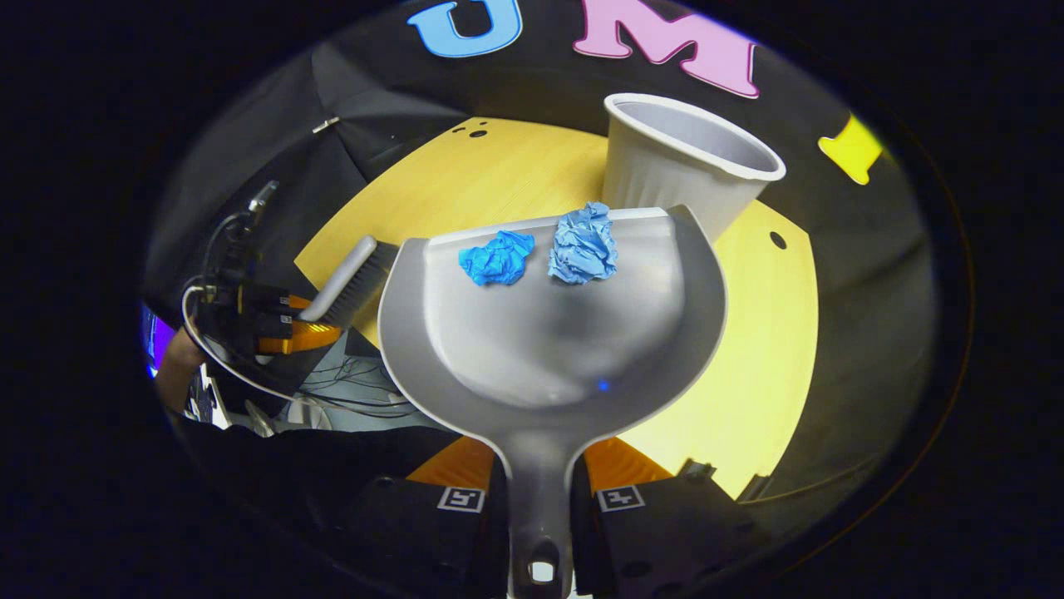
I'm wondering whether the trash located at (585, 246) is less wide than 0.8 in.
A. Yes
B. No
B
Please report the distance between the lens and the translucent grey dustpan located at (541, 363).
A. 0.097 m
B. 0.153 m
B
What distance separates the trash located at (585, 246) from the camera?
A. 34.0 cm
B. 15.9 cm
B
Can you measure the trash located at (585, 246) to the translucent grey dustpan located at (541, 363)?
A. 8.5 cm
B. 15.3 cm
A
